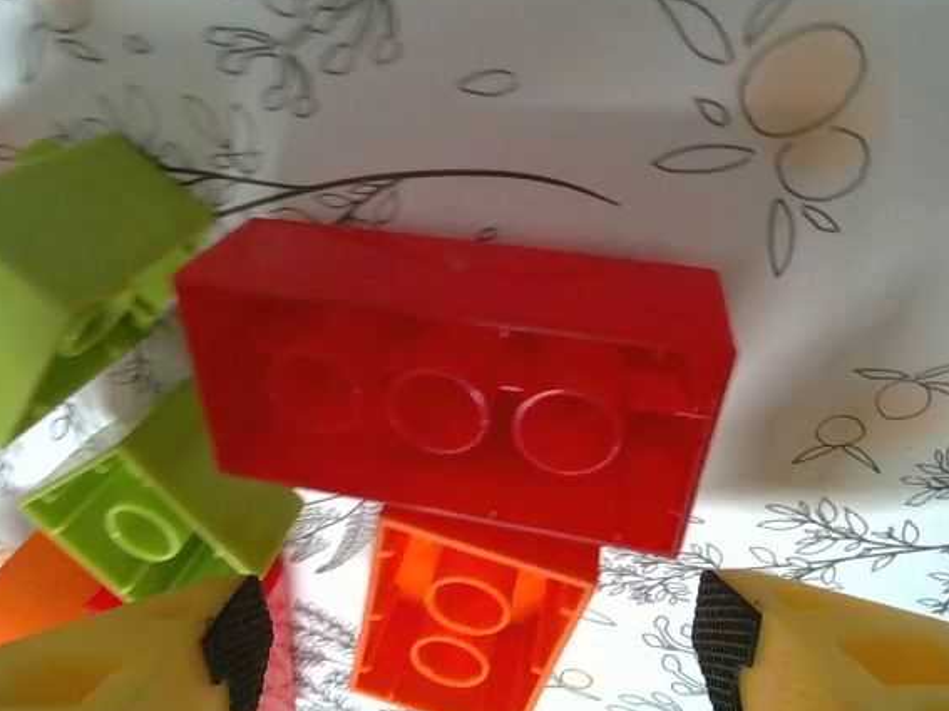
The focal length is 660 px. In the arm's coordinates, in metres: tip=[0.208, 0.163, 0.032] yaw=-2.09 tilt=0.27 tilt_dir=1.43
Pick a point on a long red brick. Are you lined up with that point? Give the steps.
Long red brick: at (454, 385)
Where the gripper would land: (487, 586)
Error right in the image ≈ -0.004 m
Error up in the image ≈ 0.035 m
Image right, in the arm's axes = (cos(yaw), sin(yaw)) = (cos(-2.09), sin(-2.09)) = (-0.496, -0.868)
Image up, in the arm's axes = (-sin(yaw), cos(yaw)) = (0.868, -0.496)
Move = error right × image right + error up × image up = -0.004 × (-0.496, -0.868) + 0.035 × (0.868, -0.496) = (0.032, -0.014) m
Goal = tip + move = (0.208, 0.163) + (0.032, -0.014) = (0.240, 0.149) m
Length of the move = √(0.032² + (-0.014)²) = 0.035 m
Lined up (within 0.02 m)? 0.035 ≥ 0.02, so no
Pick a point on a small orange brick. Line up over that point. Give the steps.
Small orange brick: at (469, 628)
Where the gripper would land: (487, 586)
Error right in the image ≈ -0.003 m
Error up in the image ≈ -0.010 m
Image right, in the arm's axes = (cos(yaw), sin(yaw)) = (cos(-2.09), sin(-2.09)) = (-0.496, -0.868)
Image up, in the arm's axes = (-sin(yaw), cos(yaw)) = (0.868, -0.496)
Move = error right × image right + error up × image up = -0.003 × (-0.496, -0.868) + (-0.010) × (0.868, -0.496) = (-0.007, 0.008) m
Goal = tip + move = (0.208, 0.163) + (-0.007, 0.008) = (0.201, 0.171) m
Length of the move = √((-0.007)² + 0.008²) = 0.011 m
Lined up to begin with (within 0.02 m)? 0.011 < 0.02, so yes
